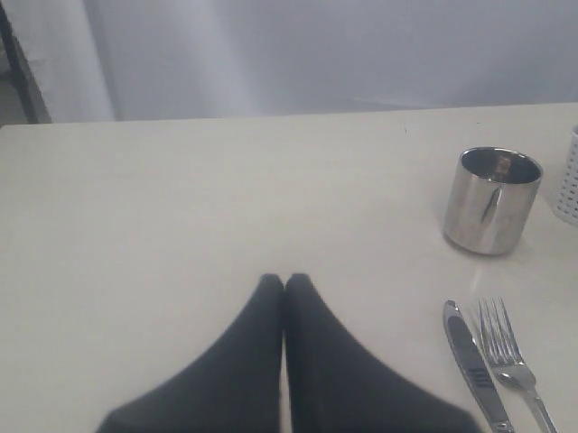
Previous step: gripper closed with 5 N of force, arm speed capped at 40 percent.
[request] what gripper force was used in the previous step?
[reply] 5 N
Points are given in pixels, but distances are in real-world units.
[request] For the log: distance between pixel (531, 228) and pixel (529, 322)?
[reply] That's roughly 0.127 m.
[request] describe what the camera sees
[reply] A mostly empty pale tabletop with a shiny metal cup, a knife and a fork on the right, part of a white perforated container at the right edge, and dark gripper fingers at the bottom.
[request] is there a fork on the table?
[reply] Yes, there's a fork at the lower right.
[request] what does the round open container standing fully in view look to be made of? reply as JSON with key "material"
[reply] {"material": "metal"}
